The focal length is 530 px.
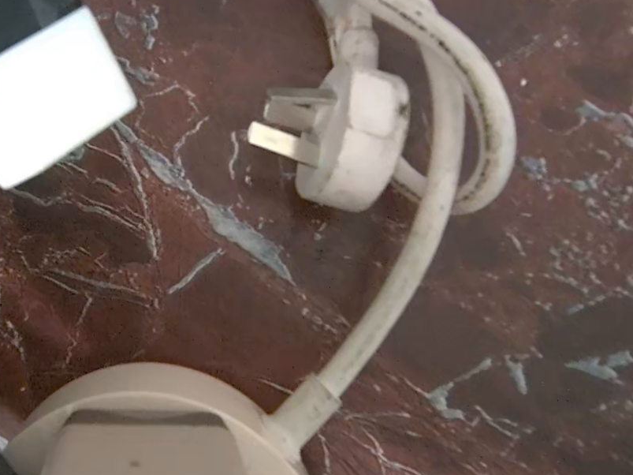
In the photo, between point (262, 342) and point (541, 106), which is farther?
point (541, 106)

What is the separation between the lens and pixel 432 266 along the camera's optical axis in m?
0.181

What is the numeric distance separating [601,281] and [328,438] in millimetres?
89

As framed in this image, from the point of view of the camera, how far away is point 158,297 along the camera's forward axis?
167mm

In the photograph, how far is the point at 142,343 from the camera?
16.5cm

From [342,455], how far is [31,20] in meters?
0.142

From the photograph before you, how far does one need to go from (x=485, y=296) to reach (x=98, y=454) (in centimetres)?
12.6

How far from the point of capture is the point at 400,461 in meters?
0.173

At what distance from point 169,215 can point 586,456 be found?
5.31 inches

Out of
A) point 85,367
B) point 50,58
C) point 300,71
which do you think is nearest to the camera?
point 50,58

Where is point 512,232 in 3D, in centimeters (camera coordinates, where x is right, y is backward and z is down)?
(5.4, -18.5, -0.2)

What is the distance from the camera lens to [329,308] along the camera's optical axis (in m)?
0.175

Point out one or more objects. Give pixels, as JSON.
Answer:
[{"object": "stiff white cord", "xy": [404, 257]}]

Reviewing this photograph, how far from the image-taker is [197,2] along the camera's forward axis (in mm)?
180

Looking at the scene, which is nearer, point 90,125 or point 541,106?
point 90,125

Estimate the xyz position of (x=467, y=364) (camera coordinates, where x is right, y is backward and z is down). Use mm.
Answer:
(41, -179, 35)

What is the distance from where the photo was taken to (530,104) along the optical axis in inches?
7.50

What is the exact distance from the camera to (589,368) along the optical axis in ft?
0.604
